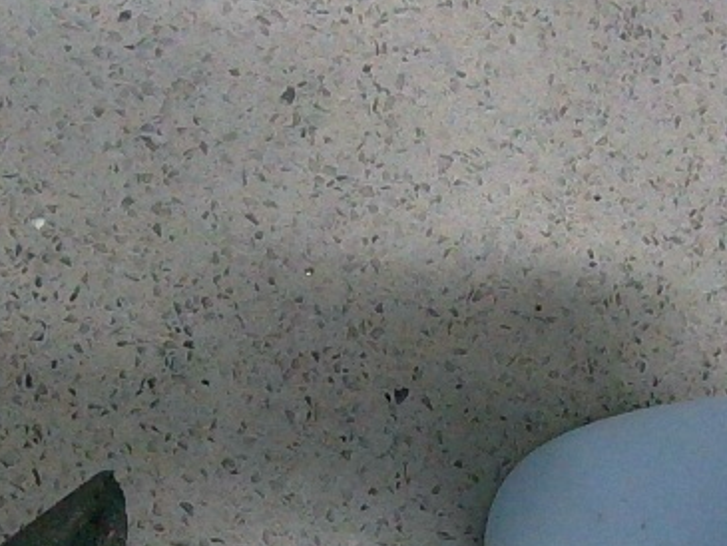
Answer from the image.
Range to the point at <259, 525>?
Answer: 6.7 in or so.
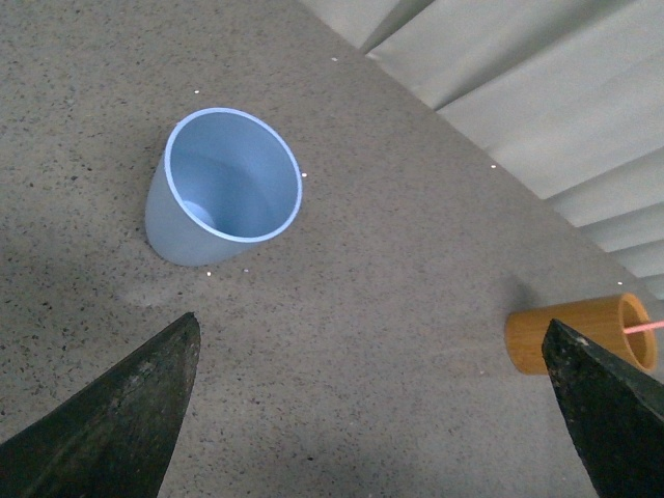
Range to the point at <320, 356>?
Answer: 13.5 in or so.
